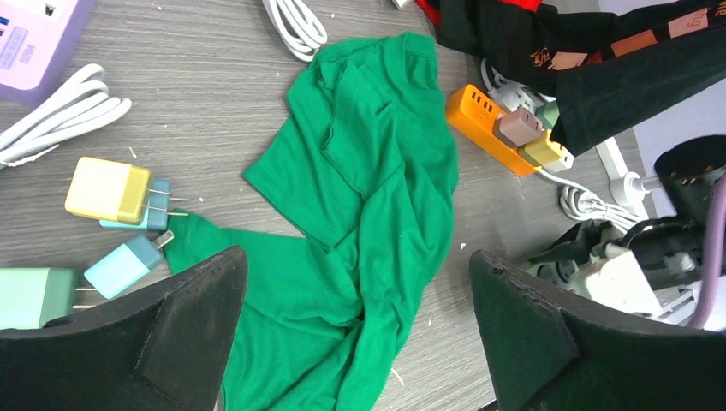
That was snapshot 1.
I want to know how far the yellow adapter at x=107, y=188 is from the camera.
254 millimetres
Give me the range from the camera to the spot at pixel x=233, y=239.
330 millimetres
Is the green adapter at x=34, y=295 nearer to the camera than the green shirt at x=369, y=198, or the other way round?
the green adapter
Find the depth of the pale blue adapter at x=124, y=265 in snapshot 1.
261 millimetres
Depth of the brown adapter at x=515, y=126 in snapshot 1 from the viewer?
458 millimetres
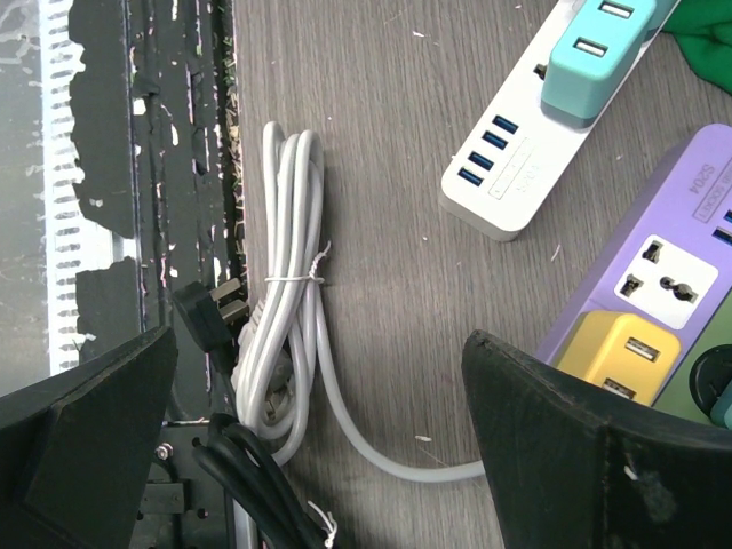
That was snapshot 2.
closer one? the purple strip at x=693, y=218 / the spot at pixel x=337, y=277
the purple strip at x=693, y=218
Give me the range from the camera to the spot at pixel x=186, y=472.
278 millimetres
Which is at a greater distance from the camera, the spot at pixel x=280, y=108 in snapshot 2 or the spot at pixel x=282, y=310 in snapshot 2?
the spot at pixel x=280, y=108 in snapshot 2
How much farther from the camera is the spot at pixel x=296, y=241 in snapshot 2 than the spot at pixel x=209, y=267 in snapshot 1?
136 millimetres
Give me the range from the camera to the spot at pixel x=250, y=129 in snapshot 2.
304 millimetres
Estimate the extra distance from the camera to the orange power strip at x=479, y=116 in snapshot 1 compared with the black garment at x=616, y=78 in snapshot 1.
159 millimetres
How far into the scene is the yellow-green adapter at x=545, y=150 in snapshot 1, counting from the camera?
471 millimetres
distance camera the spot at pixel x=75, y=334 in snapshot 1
60 millimetres
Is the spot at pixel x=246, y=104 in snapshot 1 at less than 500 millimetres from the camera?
yes
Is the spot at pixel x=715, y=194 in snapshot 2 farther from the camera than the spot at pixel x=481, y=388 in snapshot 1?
no
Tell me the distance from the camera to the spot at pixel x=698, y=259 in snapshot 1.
318 millimetres
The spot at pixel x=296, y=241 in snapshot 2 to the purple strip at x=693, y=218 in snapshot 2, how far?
187 millimetres
